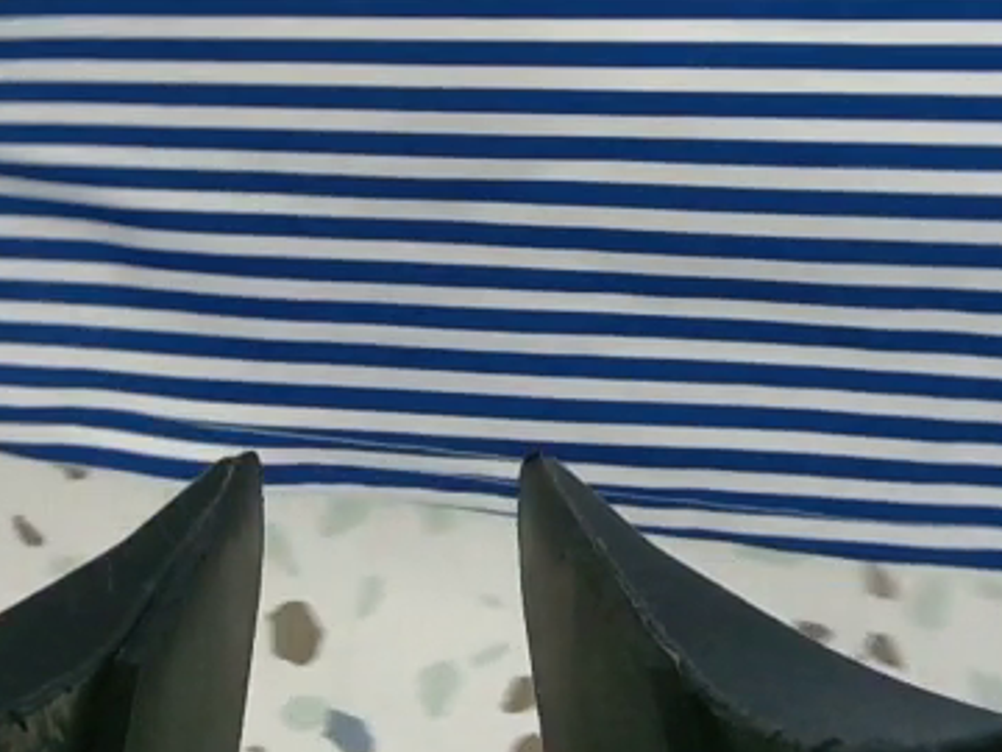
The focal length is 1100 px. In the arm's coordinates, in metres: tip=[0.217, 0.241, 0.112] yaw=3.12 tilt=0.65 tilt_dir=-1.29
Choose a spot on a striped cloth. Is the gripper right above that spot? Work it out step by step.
Striped cloth: at (713, 87)
Where the gripper would land: (494, 320)
Gap right in the picture ~ 0.045 m
Gap up in the picture ~ 0.051 m
Picture right, in the arm's axes = (cos(yaw), sin(yaw)) = (cos(3.12), sin(3.12)) = (-1.000, 0.022)
Picture up, in the arm's axes = (-sin(yaw), cos(yaw)) = (-0.022, -1.000)
Move = gap right * picture right + gap up * picture up = 0.045 * (-1.000, 0.022) + 0.051 * (-0.022, -1.000) = (-0.046, -0.050) m
Target = tip + move = (0.217, 0.241) + (-0.046, -0.050) = (0.171, 0.191) m
Length of the move = sqrt((-0.046)**2 + (-0.050)**2) = 0.068 m
Lined up (within 0.02 m)? 0.068 >= 0.02, so no
